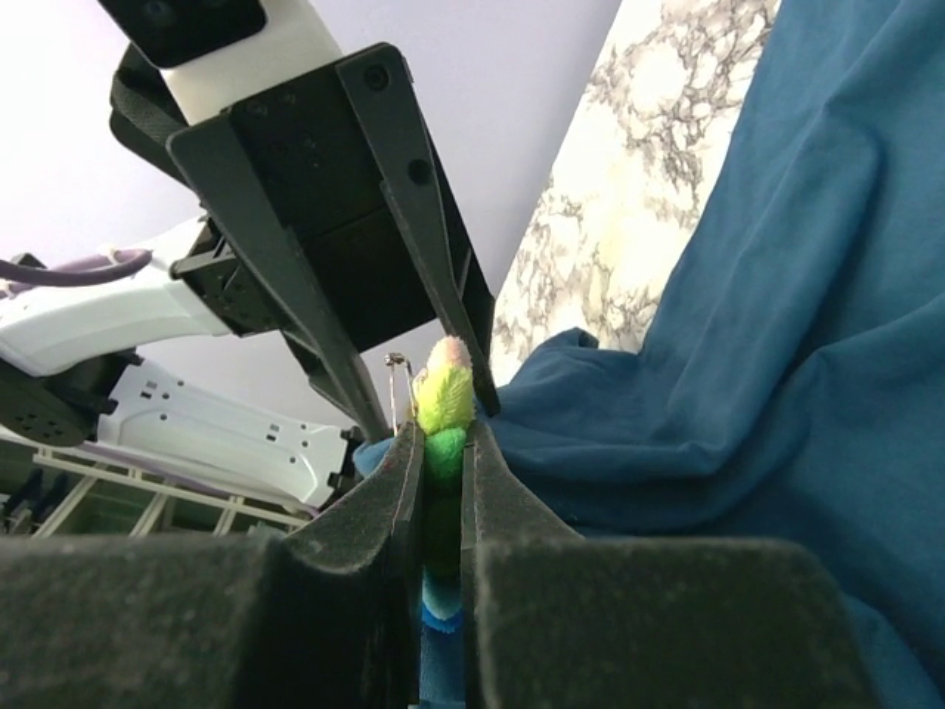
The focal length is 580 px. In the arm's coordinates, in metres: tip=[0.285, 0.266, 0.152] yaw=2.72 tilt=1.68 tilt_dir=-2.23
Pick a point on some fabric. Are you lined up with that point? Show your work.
Fabric: at (775, 409)
Spot straight below the gripper: (862, 562)
Offset right in the image ≈ 0.015 m (measured in the arm's xy plane; from this camera angle, the point appears left of the landing spot)
Offset up in the image ≈ 0.046 m
Image right, in the arm's axes = (cos(yaw), sin(yaw)) = (cos(2.72), sin(2.72)) = (-0.912, 0.409)
Image up, in the arm's axes = (-sin(yaw), cos(yaw)) = (-0.409, -0.912)
Move = offset right × image right + offset up × image up = 0.015 × (-0.912, 0.409) + 0.046 × (-0.409, -0.912) = (-0.032, -0.036) m
Goal = tip + move = (0.285, 0.266) + (-0.032, -0.036) = (0.253, 0.230) m
Distance to move = √((-0.032)² + (-0.036)²) = 0.048 m
Lined up (within 0.02 m)? 0.048 ≥ 0.02, so no
